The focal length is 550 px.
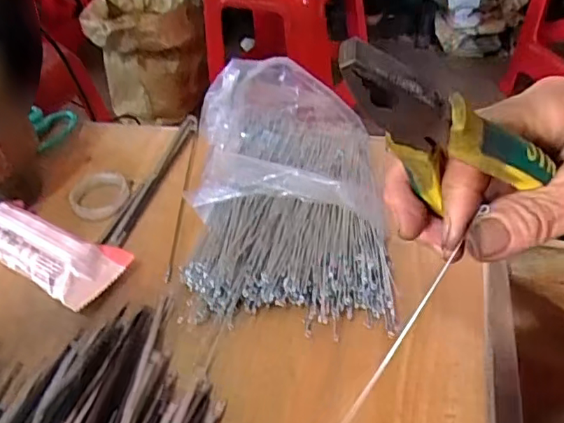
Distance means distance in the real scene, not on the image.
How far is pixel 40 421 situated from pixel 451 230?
0.218 meters

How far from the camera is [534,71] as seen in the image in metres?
1.633

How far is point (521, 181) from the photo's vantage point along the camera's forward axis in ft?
0.703

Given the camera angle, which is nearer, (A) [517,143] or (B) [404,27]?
(A) [517,143]

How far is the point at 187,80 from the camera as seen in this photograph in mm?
1752

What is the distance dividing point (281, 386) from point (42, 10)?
2.313 m

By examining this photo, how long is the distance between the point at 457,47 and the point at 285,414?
1.989m

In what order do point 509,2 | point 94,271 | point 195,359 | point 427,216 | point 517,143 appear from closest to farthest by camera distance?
point 517,143, point 427,216, point 195,359, point 94,271, point 509,2

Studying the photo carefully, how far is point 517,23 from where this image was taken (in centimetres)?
209.1

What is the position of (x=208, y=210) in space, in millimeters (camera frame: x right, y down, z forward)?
(-52, -1, 392)

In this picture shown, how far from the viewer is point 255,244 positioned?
14.41 inches

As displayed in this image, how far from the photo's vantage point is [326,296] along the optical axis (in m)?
0.337

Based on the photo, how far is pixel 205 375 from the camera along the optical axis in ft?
1.018

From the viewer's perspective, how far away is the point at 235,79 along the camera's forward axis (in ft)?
1.419

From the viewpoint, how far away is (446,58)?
6.806ft

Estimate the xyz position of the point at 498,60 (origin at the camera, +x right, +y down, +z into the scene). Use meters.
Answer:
(0.826, -0.575, 2.097)

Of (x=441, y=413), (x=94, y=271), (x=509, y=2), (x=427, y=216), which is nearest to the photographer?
(x=427, y=216)

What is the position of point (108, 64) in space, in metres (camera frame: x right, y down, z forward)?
(-0.529, -0.449, 1.682)

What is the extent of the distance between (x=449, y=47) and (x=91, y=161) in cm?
184.6

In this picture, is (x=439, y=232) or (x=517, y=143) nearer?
(x=517, y=143)

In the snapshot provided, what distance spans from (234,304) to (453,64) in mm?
1936

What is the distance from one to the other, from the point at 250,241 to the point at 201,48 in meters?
1.460

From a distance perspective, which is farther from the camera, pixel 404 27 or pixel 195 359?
pixel 404 27
